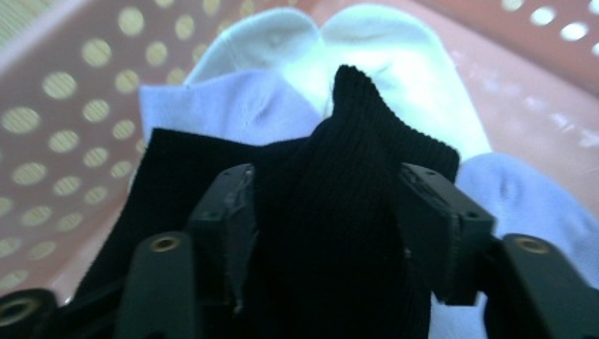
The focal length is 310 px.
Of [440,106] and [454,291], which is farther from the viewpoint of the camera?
[440,106]

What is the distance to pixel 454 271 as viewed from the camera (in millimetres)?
68

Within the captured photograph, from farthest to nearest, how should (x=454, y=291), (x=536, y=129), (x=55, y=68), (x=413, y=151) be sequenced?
(x=536, y=129) → (x=413, y=151) → (x=55, y=68) → (x=454, y=291)

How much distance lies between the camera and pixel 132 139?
0.13m

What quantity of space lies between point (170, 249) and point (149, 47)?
82mm

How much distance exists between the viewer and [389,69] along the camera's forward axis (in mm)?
155

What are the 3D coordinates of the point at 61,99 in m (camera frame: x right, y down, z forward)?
(-0.076, -0.022, 0.097)

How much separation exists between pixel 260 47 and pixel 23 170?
10.4cm

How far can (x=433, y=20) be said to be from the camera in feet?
0.56

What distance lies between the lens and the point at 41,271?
0.436 feet

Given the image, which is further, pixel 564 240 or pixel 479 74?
pixel 479 74

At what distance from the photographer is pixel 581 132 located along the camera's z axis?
0.480 feet

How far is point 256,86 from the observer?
0.15m

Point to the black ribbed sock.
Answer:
[353, 191]

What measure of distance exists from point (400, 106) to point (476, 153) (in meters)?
0.04

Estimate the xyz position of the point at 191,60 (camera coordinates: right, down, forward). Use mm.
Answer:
(-45, -46, 129)

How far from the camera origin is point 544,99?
15.2cm
